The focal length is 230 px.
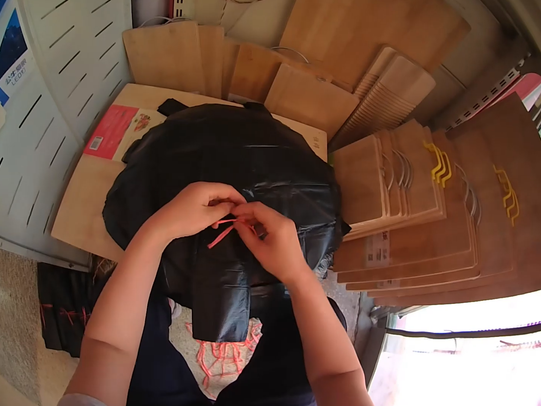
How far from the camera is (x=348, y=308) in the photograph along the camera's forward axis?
2.993ft

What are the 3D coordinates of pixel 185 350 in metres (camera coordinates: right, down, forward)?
(-0.303, 0.540, 0.686)

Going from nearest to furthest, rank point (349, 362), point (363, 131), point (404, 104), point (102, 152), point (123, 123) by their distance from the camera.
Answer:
1. point (349, 362)
2. point (102, 152)
3. point (123, 123)
4. point (404, 104)
5. point (363, 131)

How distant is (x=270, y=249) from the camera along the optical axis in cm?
31.1

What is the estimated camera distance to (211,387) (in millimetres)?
646

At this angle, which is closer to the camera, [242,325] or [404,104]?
[242,325]

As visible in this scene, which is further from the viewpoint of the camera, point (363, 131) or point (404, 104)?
point (363, 131)

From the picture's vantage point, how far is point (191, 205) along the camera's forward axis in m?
0.289

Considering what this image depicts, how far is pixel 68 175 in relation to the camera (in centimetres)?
44.7

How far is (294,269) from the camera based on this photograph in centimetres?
30.6

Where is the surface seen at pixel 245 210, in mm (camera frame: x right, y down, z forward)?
(-36, 11, 328)

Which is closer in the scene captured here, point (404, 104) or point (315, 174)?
point (315, 174)

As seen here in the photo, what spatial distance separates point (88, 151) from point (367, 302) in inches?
47.05

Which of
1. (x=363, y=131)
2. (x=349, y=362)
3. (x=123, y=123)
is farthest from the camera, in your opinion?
(x=363, y=131)

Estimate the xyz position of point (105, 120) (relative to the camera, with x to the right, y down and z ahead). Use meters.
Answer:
(-0.464, -0.237, 0.508)

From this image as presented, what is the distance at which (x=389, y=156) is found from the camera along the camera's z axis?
1.895ft

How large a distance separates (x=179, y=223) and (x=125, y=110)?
493 millimetres

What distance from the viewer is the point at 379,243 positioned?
2.123 feet

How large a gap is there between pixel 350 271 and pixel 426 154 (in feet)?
1.442

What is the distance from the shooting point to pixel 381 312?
932 millimetres

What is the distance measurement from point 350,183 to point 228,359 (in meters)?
0.739

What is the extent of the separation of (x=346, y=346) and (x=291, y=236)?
0.196 metres

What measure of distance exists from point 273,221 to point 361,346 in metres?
0.949
